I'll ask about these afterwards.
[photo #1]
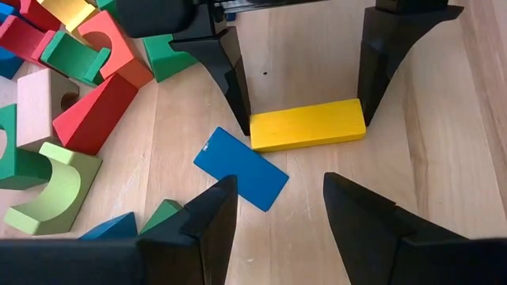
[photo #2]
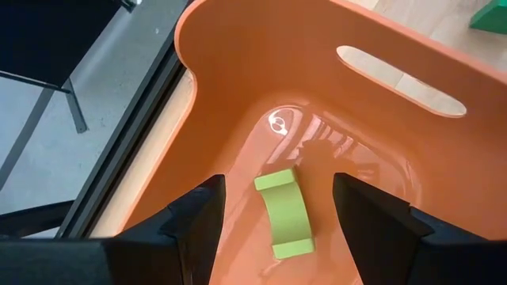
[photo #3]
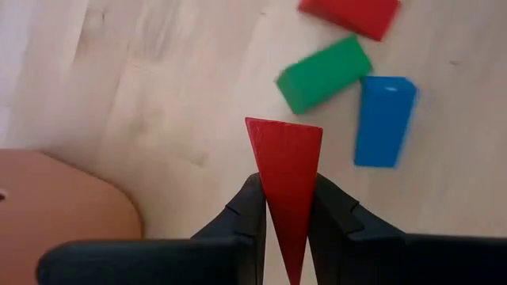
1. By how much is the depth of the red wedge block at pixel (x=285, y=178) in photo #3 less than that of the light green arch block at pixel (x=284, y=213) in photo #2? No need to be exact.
111 millimeters
